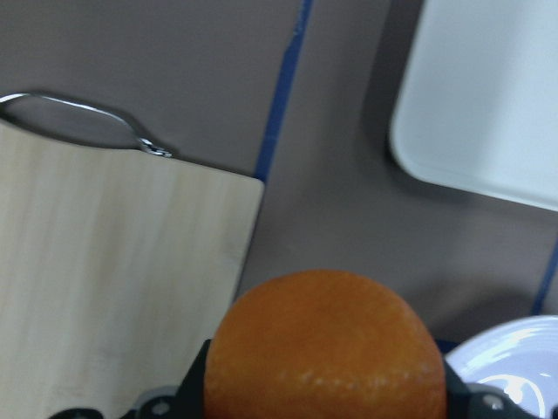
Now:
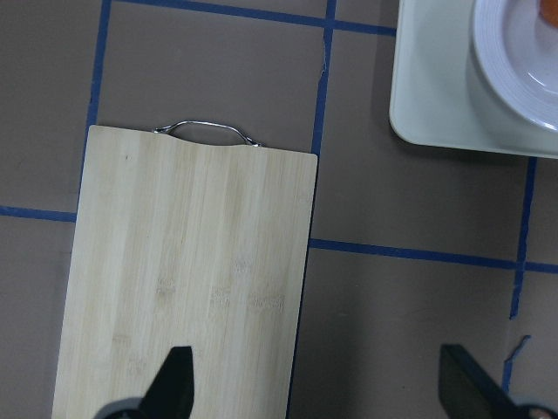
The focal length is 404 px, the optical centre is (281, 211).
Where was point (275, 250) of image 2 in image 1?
[175, 332]
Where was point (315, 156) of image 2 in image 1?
[259, 183]
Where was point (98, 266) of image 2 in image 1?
out of view
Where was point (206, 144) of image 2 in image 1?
[66, 137]
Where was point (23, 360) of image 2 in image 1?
out of view
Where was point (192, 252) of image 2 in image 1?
[26, 330]
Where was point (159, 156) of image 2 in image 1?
out of view
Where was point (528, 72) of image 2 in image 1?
out of view
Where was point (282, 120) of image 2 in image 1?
[212, 112]
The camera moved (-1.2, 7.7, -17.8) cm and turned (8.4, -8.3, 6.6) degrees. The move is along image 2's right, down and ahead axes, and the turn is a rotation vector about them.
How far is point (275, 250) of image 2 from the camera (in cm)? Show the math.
Match in image 1: (175, 332)
Lens distortion: small
Corrected for the turn = (175, 332) rotated by (-8.4, 8.3, -6.6) degrees = (250, 405)
Disparity in y = 405 − 250 = 155 px
Pixels from centre = 405 − 211 = 194 px
Depth = (focal length × move down − pixels from centre × move ahead) ÷ disparity = (404 × 7.7 − 194 × (-17.8)) ÷ 155 = (3110.8 − (-3453.2)) ÷ 155 = 6564 ÷ 155 = 42.3 cm
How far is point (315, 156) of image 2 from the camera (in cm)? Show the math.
Match in image 1: (259, 183)
Lens distortion: small
Corrected for the turn = (259, 183) rotated by (-8.4, 8.3, -6.6) degrees = (318, 242)
Disparity in y = 242 − 156 = 86 px
Pixels from centre = 242 − 211 = 31 px
Depth = (focal length × move down − pixels from centre × move ahead) ÷ disparity = (404 × 7.7 − 31 × (-17.8)) ÷ 86 = (3110.8 − (-551.8)) ÷ 86 = 3662.6 ÷ 86 = 42.6 cm
